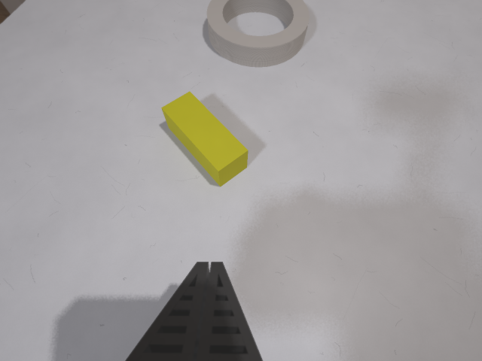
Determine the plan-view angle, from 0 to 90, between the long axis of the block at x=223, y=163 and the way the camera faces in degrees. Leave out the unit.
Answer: 41
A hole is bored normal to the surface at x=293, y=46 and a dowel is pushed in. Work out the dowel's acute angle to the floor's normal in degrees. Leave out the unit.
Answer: 90
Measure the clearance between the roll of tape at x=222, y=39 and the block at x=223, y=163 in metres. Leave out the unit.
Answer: 0.077
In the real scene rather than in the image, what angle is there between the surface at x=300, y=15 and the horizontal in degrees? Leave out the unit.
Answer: 0
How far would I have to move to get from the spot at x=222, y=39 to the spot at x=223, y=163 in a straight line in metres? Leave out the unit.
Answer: 0.148
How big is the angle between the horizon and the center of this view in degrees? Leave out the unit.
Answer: 64
